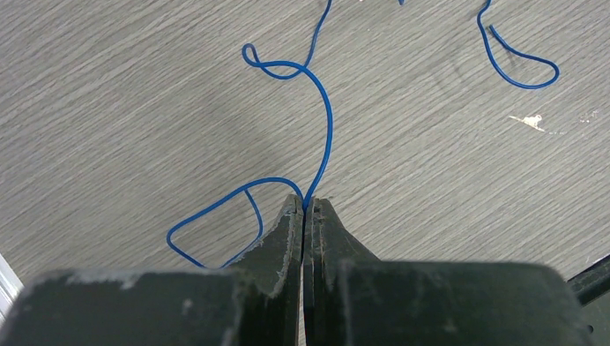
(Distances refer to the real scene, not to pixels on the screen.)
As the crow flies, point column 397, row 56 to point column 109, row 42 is 17 centimeters.
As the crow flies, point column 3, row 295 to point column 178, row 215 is 13 centimeters.
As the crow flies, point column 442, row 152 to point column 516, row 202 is 6 centimeters.
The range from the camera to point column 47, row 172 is 24 centimeters.
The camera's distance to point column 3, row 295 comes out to 25 centimeters.
